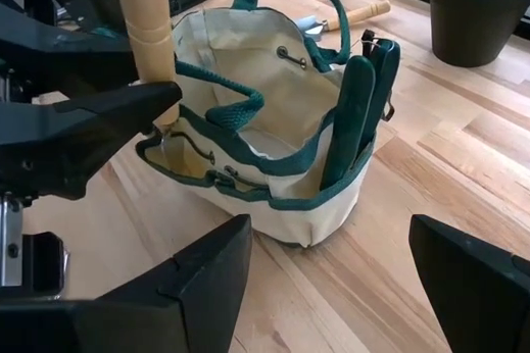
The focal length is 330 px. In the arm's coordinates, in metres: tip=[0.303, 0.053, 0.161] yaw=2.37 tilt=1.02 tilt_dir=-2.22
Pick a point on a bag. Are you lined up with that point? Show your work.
Bag: pixel (243, 149)
Where the gripper would land if lowered straight down: (364, 334)
Offset right in the picture: about -0.056 m
Offset up in the picture: about 0.074 m
Picture right, in the arm's axes = (cos(yaw), sin(yaw)) = (cos(2.37), sin(2.37)) = (-0.717, 0.697)
Picture up, in the arm's axes = (-sin(yaw), cos(yaw)) = (-0.697, -0.717)
Move = offset right * picture right + offset up * picture up = -0.056 * (-0.717, 0.697) + 0.074 * (-0.697, -0.717) = (-0.011, -0.092) m
Target = tip + move = (0.303, 0.053) + (-0.011, -0.092) = (0.292, -0.039) m
Length of the move = sqrt((-0.011)^2 + (-0.092)^2) = 0.093 m
Lined up (within 0.02 m)? 0.093 >= 0.02, so no
